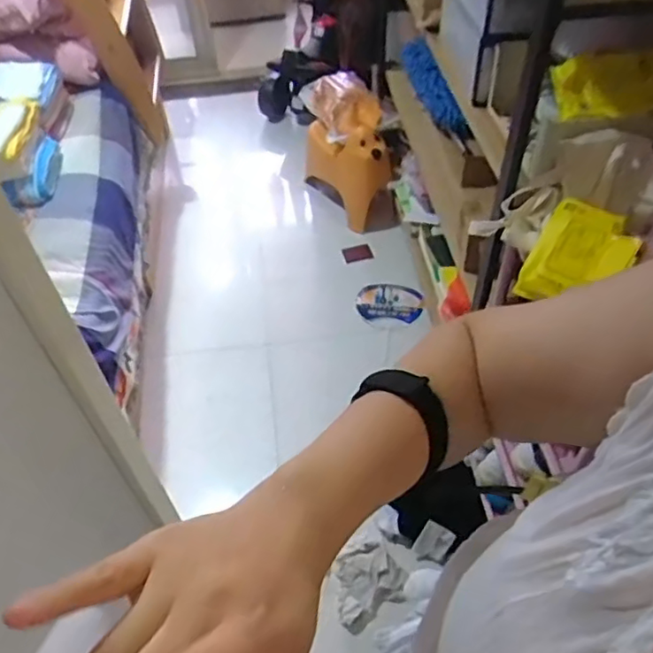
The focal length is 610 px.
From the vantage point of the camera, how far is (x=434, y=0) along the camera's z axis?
5.383 ft

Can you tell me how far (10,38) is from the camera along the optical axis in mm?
2242

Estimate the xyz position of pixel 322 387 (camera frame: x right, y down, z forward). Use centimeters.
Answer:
(-1.4, 19.8, 198.6)

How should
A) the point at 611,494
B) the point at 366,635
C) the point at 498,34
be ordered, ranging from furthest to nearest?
the point at 366,635, the point at 498,34, the point at 611,494

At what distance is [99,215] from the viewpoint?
1.752 metres

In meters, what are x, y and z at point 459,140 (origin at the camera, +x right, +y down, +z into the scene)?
(0.431, -0.604, 2.015)

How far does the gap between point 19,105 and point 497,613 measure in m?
1.993

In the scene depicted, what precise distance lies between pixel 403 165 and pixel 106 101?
42.55 inches

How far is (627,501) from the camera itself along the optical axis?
266 mm

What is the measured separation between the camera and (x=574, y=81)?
1075mm

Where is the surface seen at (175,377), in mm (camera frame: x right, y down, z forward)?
(-488, 165, 1956)

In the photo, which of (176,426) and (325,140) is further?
(325,140)

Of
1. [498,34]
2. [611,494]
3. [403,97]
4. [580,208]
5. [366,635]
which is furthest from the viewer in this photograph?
[403,97]

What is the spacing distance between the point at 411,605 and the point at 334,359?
2.590ft

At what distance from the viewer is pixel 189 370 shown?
1962 millimetres

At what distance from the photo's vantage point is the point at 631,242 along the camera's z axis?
38.18 inches

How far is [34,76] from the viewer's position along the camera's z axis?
210.8cm

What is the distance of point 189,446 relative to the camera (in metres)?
1.927

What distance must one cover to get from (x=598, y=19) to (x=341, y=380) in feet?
4.175

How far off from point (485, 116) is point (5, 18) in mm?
1693

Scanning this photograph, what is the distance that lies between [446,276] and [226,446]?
0.865 m

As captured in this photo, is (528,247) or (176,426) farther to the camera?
(176,426)

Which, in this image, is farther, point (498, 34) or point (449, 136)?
point (449, 136)
